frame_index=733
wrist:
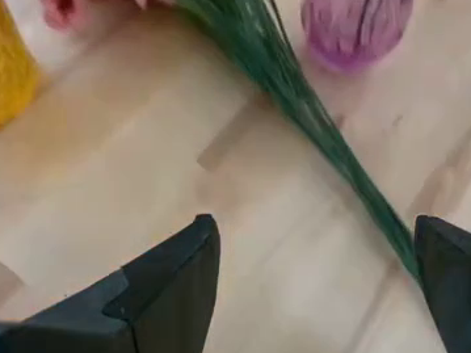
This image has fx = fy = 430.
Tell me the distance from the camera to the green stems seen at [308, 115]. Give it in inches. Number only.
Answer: 8.8
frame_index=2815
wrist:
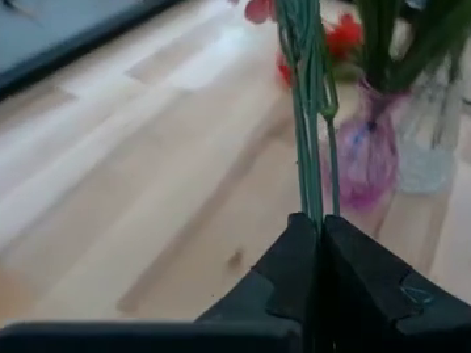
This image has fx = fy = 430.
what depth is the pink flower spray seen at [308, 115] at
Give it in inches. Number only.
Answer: 5.1
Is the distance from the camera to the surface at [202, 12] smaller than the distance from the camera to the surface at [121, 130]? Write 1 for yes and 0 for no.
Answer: 0
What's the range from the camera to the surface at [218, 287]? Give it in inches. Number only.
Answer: 11.4
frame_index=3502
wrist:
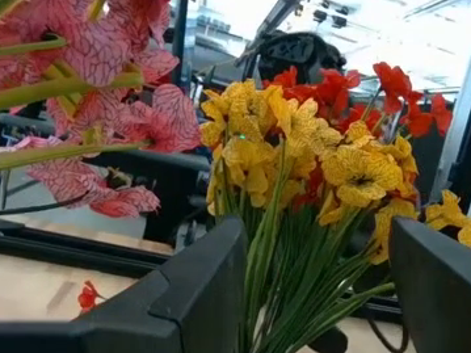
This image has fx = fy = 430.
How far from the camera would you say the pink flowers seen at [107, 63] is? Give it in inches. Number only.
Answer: 4.5
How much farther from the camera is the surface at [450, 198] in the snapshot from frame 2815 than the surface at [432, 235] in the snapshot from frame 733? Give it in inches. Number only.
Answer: 10.1
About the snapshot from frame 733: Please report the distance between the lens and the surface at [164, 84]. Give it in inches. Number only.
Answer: 9.6
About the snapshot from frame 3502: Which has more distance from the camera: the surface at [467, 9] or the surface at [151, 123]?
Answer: surface at [467, 9]
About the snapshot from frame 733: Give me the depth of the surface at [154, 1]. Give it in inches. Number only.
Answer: 10.2
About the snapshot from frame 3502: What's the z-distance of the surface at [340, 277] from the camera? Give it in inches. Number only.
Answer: 9.9
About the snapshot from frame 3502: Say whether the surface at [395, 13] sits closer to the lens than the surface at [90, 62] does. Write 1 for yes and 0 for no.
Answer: 0
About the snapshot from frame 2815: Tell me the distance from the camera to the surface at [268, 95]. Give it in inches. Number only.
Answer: 17.5
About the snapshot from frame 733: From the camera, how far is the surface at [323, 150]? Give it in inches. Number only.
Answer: 9.0
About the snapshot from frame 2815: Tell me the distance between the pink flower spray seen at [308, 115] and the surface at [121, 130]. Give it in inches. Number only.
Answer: 11.7
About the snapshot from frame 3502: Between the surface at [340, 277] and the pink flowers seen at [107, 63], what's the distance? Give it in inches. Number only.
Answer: 7.5
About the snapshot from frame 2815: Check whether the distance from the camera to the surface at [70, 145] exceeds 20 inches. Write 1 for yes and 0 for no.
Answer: 0
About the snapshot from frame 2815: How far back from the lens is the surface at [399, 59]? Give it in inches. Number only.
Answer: 9.5
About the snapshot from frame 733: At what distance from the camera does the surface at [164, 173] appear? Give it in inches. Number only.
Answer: 8.9
